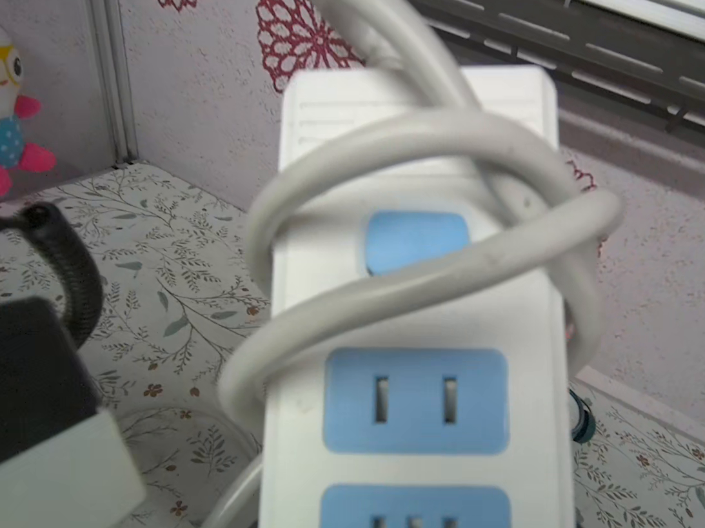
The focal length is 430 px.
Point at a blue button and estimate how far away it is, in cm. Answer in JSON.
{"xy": [405, 235], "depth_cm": 8.1}
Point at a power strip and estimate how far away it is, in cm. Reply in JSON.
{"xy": [418, 520], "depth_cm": 7.6}
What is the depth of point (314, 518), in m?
0.076
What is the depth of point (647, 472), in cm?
52.9
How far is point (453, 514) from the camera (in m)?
0.076
